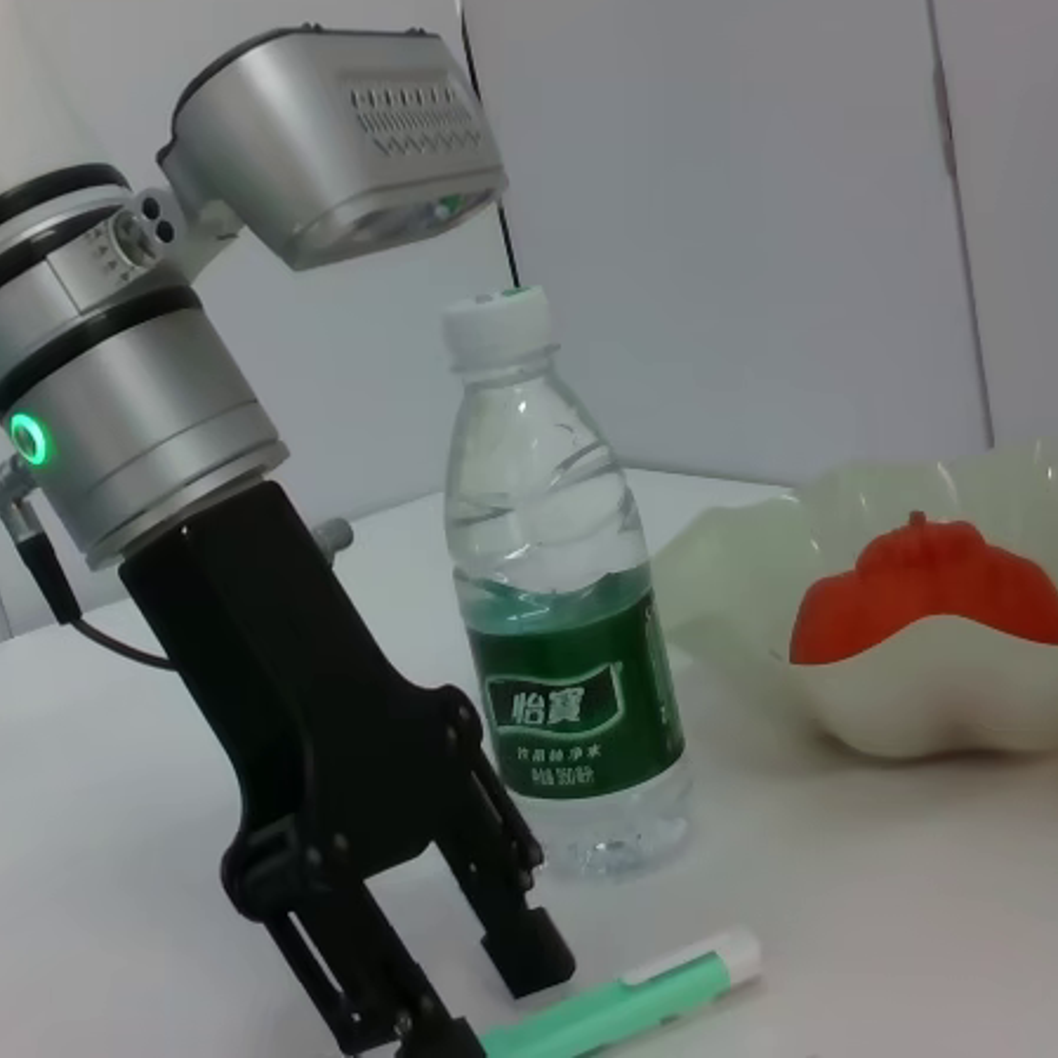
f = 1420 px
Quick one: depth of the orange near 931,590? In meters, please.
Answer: about 0.451 m
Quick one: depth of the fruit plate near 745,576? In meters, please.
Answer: about 0.561 m
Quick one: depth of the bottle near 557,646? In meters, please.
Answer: about 0.416 m
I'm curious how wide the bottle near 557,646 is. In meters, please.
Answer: about 0.059 m
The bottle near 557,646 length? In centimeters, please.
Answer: about 17.6 cm
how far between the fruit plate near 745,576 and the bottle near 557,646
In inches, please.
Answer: about 6.7 in
